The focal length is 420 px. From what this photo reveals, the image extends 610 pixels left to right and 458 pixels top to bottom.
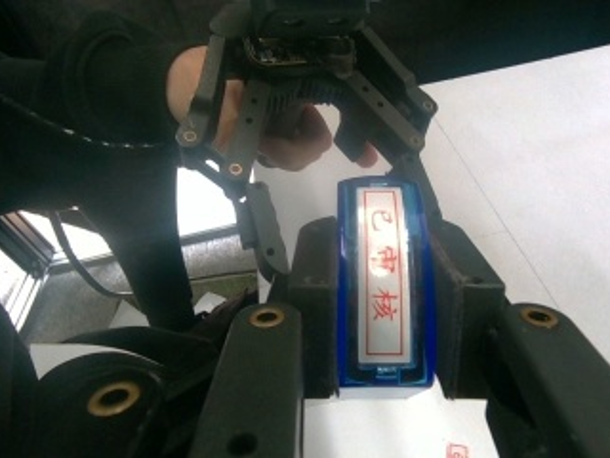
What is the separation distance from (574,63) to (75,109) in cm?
51.3

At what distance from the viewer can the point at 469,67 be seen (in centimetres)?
105.4

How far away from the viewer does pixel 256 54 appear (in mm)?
183

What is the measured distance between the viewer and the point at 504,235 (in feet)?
1.015

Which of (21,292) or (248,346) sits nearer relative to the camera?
(248,346)

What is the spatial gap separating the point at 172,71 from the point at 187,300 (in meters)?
0.335

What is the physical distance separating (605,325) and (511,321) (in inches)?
9.51

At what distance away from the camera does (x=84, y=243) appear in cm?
149.4

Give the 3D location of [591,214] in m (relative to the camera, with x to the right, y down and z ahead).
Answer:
(0.226, -0.011, 0.306)

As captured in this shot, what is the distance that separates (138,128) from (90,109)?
0.032 meters

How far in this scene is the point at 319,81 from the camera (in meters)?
0.193

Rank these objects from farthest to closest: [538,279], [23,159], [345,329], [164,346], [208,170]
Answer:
1. [164,346]
2. [23,159]
3. [538,279]
4. [208,170]
5. [345,329]

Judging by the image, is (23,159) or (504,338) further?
(23,159)

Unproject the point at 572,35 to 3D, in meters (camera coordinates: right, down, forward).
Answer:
(0.660, -0.477, 0.958)

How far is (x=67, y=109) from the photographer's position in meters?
0.288

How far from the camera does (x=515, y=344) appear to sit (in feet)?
0.202

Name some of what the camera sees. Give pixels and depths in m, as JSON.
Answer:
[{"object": "stamp", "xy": [382, 287], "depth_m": 0.086}]

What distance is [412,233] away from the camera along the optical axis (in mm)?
90
